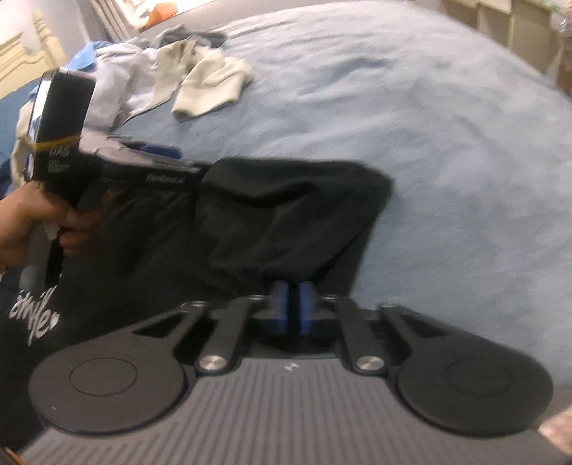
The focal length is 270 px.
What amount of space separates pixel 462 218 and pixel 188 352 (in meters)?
0.17

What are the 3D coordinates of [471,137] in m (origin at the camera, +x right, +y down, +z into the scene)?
(0.163, -0.088, 0.188)

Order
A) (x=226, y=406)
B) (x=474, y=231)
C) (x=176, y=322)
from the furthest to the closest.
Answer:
(x=474, y=231) → (x=176, y=322) → (x=226, y=406)

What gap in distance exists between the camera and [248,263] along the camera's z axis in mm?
149

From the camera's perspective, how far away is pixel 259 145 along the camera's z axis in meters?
0.24

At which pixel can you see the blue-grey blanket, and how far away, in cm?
(446,142), 18.9 cm

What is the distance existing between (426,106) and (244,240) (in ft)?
0.75

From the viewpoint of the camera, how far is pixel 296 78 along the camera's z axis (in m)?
0.33

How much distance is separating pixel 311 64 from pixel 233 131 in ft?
0.67

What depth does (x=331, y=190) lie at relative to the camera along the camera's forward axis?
5.87 inches

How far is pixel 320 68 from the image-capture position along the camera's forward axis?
1.120ft

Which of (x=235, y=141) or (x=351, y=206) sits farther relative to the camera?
(x=235, y=141)

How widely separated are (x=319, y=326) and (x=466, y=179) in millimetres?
157

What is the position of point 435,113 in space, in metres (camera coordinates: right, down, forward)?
(0.145, -0.122, 0.218)

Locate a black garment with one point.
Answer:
(286, 214)

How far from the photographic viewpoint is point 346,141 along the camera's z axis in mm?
215

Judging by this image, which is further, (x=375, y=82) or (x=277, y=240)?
(x=375, y=82)

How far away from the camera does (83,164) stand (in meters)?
0.14

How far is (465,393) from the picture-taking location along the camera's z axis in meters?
0.04
